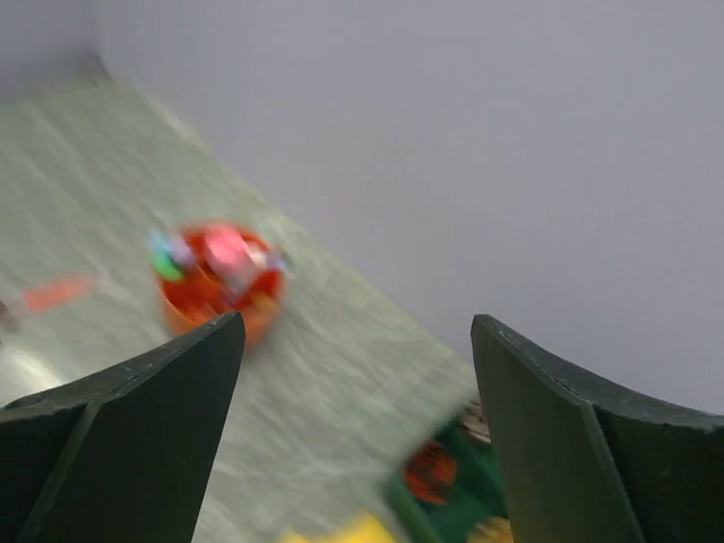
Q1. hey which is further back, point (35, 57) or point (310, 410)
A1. Point (35, 57)

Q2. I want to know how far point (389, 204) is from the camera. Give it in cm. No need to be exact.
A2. 65 cm

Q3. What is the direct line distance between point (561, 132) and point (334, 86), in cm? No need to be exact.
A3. 30 cm

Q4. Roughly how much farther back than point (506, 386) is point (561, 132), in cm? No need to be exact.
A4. 36 cm

